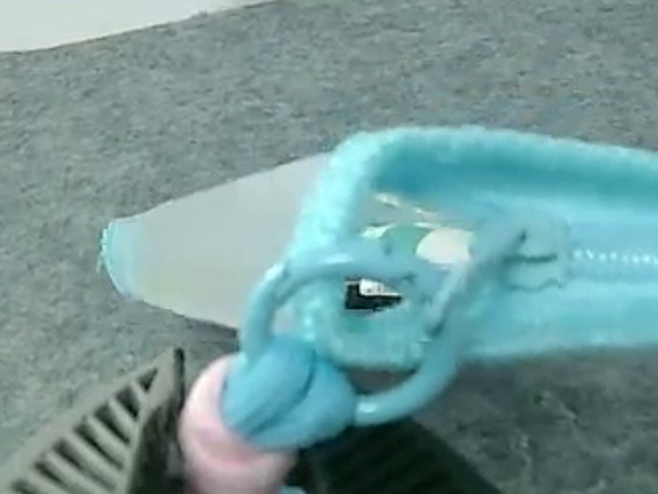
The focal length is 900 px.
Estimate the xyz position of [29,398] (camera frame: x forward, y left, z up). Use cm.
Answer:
(29.2, 9.7, -4.9)

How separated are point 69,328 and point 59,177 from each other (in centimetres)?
9.0

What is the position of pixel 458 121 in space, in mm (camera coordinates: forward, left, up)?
(374, -53, 52)

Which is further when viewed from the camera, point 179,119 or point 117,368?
point 179,119

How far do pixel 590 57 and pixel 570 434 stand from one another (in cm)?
19.9

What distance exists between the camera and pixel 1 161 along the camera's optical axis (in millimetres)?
392

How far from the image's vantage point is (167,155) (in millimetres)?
380

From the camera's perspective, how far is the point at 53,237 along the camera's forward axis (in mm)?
349

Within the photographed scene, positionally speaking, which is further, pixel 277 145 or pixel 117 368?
pixel 277 145

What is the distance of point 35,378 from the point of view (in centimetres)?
29.8

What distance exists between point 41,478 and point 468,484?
0.150ft

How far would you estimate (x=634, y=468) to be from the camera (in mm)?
250

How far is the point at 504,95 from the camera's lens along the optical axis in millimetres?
385

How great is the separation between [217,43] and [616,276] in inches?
14.21

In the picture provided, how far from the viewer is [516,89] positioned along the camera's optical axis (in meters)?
0.386

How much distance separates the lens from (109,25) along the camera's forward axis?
18.03 inches

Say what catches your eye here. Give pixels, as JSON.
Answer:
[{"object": "blue ring", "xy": [342, 318]}]

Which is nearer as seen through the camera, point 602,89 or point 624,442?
point 624,442
